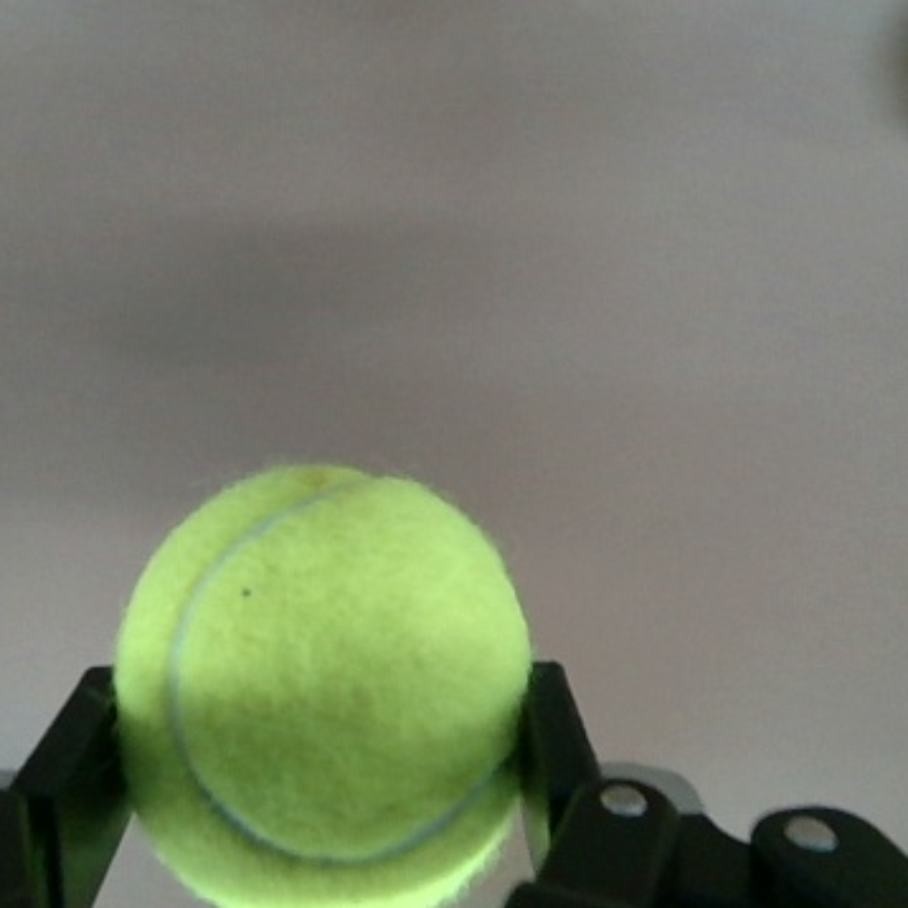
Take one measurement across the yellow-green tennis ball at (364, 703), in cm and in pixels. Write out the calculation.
Real span ~ 5.6 cm
Edges: (117, 703), (521, 703)
Apparent span = 521 - 117 = 404 px
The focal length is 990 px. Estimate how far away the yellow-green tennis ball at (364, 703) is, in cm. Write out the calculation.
Depth = focal length * real span / apparent span = 990 * 5.6 / 404 = 13.7 cm
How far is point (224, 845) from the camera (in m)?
0.126
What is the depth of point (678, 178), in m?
0.366
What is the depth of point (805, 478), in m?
0.403
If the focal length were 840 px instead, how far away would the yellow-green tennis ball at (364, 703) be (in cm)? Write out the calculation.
Depth = focal length * real span / apparent span = 840 * 5.6 / 404 = 11.6 cm
